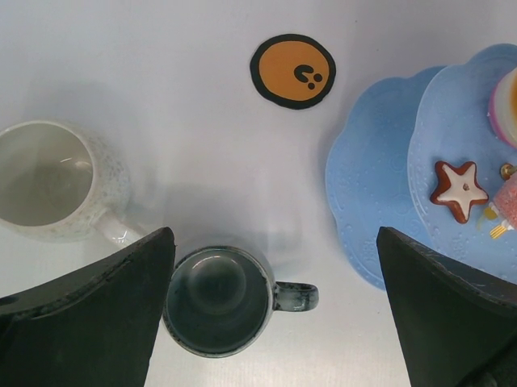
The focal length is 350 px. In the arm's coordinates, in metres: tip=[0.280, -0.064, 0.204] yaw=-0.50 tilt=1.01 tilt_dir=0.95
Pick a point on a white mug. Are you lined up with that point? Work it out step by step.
White mug: at (50, 181)
Where the gripper would land, going straight down: (240, 236)
Gap right in the image ≈ -0.167 m
Gap up in the image ≈ 0.048 m
Image right, in the arm's axes = (cos(yaw), sin(yaw)) = (cos(-0.50), sin(-0.50)) = (0.878, -0.479)
Image up, in the arm's axes = (-sin(yaw), cos(yaw)) = (0.479, 0.878)
Move = gap right × image right + gap up × image up = -0.167 × (0.878, -0.479) + 0.048 × (0.479, 0.878) = (-0.124, 0.122) m
New position = tip + move = (0.280, -0.064) + (-0.124, 0.122) = (0.156, 0.058) m
Distance to move = √((-0.124)² + 0.122²) = 0.174 m
Lined up (within 0.02 m)? 0.174 ≥ 0.02, so no
